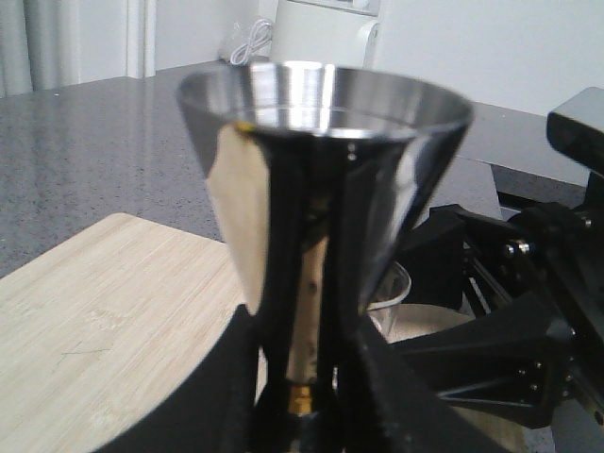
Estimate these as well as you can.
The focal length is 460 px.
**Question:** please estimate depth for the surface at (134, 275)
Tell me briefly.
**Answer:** 0.276 m.

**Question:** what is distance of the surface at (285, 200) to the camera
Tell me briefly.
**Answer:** Maybe 0.062 m.

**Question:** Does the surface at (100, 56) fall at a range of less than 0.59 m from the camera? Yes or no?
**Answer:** no

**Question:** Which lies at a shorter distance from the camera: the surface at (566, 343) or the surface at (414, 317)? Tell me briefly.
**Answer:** The surface at (566, 343) is in front.

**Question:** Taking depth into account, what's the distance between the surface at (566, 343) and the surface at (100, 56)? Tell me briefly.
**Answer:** Straight line: 0.780 m.

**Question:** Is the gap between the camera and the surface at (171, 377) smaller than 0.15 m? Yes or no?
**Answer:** no

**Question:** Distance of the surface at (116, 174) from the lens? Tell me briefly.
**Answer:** Estimated at 0.449 m.

